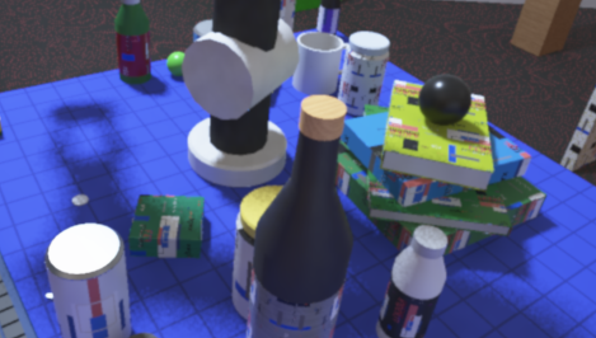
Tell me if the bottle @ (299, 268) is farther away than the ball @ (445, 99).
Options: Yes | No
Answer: No
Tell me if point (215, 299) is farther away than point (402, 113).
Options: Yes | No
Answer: No
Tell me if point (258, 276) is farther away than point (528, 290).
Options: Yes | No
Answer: No
